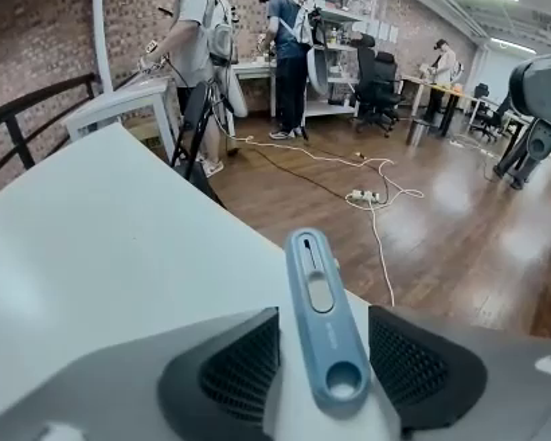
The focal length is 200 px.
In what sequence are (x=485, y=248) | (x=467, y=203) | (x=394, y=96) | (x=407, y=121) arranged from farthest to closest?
(x=407, y=121) → (x=394, y=96) → (x=467, y=203) → (x=485, y=248)

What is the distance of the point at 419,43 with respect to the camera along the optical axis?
8.633ft

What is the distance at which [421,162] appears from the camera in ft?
5.73

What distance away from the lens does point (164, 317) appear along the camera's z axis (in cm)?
11.9

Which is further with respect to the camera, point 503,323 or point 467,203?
point 467,203

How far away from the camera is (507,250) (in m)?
0.85

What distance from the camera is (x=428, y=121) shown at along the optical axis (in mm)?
2803

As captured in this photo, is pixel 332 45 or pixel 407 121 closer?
pixel 332 45

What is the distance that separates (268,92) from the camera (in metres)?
2.64

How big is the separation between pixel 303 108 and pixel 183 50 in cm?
132.4

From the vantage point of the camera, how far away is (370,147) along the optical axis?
6.501ft

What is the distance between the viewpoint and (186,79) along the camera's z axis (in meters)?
1.17

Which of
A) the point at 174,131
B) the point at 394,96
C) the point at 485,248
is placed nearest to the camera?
the point at 485,248

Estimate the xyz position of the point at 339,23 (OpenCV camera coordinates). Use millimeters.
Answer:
(711, -2728, 2004)

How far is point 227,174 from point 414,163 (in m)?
1.83

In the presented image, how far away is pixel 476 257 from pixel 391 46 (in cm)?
394.2

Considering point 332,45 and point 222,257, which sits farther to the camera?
point 332,45

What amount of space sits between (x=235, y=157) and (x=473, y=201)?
2.26m

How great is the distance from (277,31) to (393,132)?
76.86 inches

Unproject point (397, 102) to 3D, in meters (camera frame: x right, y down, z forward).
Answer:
(1.498, -1.545, 2.055)

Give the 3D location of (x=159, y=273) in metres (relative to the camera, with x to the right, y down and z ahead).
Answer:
(-0.085, 0.038, 0.142)

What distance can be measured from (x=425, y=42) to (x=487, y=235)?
4.55 metres

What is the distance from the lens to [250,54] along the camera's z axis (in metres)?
2.18
